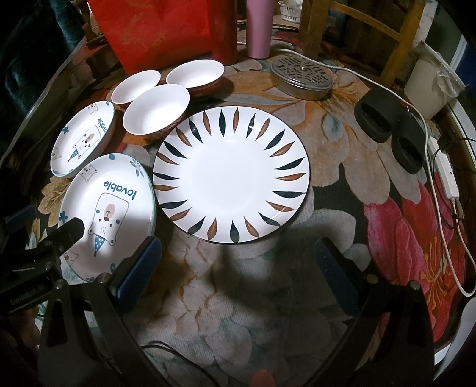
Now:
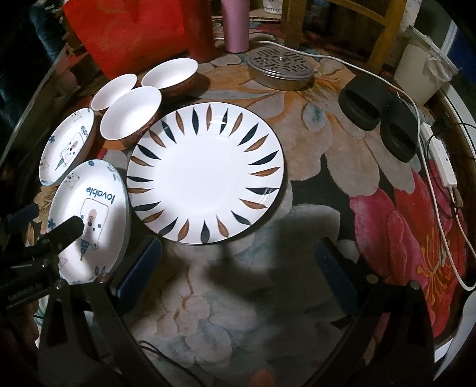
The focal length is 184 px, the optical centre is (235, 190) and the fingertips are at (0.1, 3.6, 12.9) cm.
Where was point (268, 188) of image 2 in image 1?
[294, 192]
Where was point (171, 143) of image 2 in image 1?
[197, 143]
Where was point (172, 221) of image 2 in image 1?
[199, 220]
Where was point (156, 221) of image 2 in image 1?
[184, 219]
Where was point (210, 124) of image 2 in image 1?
[236, 127]
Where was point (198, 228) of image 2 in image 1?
[227, 228]
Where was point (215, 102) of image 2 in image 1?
[242, 106]
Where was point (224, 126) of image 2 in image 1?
[251, 130]
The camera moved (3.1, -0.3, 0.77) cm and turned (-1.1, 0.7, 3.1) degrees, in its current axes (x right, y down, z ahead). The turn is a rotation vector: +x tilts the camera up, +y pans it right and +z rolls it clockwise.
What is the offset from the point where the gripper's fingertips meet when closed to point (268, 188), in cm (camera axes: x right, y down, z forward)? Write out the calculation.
Same point in image 1: (294, 192)
Lens distortion: too large to triangulate
Estimated depth ≈ 20.9 cm
Right of the camera = (x - centre x) * depth / focal length = (268 - 235) * 20.9 / 184 = 3.7 cm
Down from the camera = (y - centre y) * depth / focal length = (188 - 190) * 20.9 / 184 = -0.2 cm
Offset = (right, down, depth) - fingertips = (3.7, -0.2, 20.9) - (0.1, 3.6, 12.9) = (3.6, -3.8, 8.0) cm
Between the fingers? no
